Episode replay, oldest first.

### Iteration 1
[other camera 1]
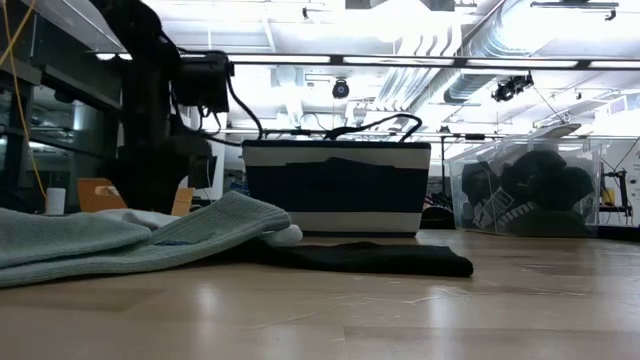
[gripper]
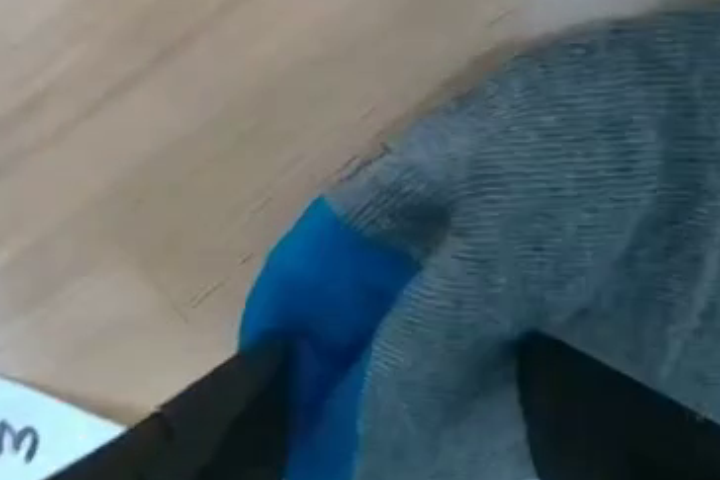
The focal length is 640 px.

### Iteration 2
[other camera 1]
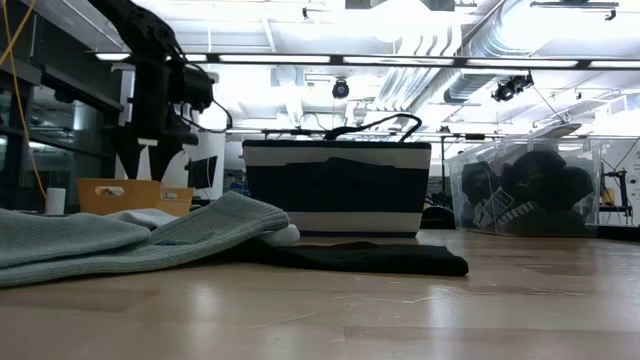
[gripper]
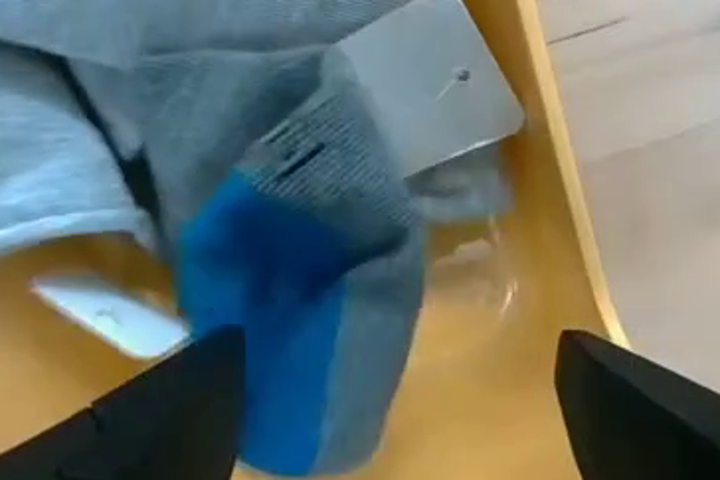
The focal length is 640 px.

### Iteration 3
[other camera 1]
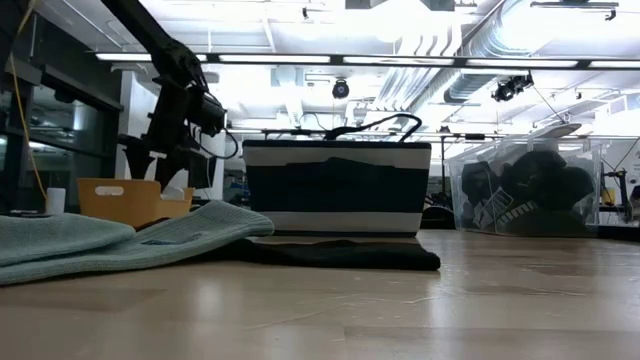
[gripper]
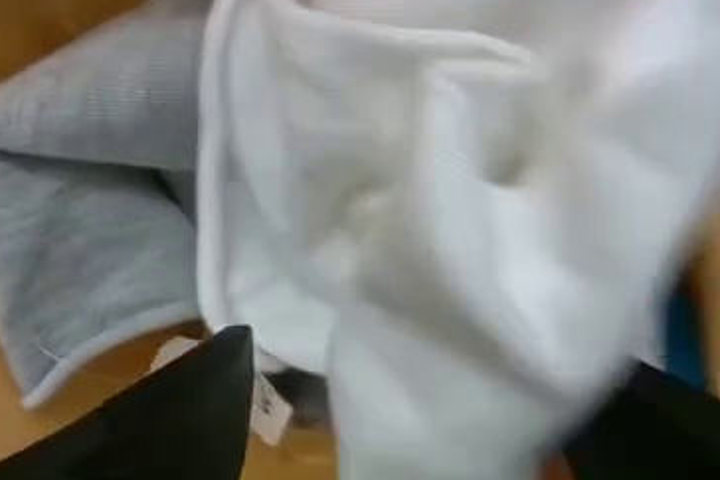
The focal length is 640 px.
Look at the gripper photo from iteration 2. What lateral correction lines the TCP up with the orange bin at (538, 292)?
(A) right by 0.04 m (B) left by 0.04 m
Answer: (A) right by 0.04 m
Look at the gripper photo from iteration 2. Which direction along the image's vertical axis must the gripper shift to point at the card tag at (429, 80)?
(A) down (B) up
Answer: (B) up
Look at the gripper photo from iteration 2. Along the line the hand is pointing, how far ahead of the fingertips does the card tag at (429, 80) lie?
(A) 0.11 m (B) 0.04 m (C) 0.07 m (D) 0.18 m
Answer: (B) 0.04 m
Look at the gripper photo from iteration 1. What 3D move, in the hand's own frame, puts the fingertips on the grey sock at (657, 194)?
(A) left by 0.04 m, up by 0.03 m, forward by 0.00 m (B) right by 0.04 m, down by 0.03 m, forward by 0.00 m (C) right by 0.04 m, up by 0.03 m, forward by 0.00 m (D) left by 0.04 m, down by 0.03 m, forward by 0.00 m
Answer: (C) right by 0.04 m, up by 0.03 m, forward by 0.00 m
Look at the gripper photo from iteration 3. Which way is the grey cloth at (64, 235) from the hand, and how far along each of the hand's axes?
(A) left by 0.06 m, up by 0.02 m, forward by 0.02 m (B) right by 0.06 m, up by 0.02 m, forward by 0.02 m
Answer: (A) left by 0.06 m, up by 0.02 m, forward by 0.02 m
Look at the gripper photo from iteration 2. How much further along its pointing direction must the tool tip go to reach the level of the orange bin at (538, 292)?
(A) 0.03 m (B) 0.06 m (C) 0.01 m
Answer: (B) 0.06 m
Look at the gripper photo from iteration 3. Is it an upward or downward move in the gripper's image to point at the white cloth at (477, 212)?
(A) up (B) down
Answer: (A) up
